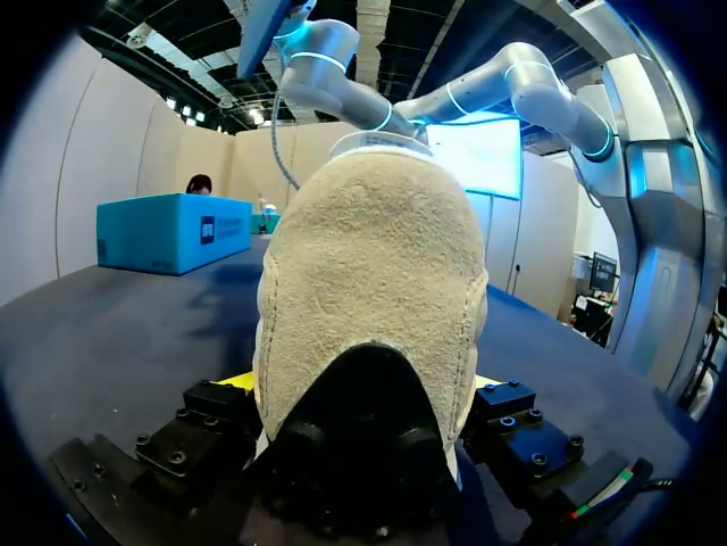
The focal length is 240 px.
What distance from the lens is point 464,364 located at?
0.065m

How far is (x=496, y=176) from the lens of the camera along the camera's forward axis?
133.6 cm

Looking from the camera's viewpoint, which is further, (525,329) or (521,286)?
(521,286)

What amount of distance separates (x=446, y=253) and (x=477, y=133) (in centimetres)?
179.7

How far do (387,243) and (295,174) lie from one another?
2532 millimetres

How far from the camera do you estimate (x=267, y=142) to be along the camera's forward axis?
87.40 inches

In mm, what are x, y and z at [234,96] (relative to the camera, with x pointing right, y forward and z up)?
(-2563, 3299, 3689)

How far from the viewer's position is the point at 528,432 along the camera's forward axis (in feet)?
0.154

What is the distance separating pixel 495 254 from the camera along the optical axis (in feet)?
6.868

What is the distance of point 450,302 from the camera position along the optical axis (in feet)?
0.219

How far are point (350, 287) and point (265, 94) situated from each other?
5486mm

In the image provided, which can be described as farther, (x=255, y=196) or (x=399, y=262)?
(x=255, y=196)

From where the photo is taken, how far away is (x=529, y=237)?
198.6 cm

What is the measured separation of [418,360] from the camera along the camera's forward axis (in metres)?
0.062

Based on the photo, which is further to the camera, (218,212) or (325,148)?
(325,148)

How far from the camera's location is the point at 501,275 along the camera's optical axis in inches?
83.43

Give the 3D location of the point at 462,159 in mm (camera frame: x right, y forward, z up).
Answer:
(709, 1424, 827)

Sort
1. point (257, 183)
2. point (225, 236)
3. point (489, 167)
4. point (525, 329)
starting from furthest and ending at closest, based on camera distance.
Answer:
point (257, 183) → point (489, 167) → point (225, 236) → point (525, 329)

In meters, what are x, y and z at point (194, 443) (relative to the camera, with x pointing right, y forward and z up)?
(-0.044, 0.041, -0.044)

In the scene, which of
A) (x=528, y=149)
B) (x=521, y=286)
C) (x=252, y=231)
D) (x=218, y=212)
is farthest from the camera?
(x=528, y=149)

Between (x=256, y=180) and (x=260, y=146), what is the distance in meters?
0.408

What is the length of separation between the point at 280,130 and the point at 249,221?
7.218 feet

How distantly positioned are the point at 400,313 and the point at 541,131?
158.57 inches
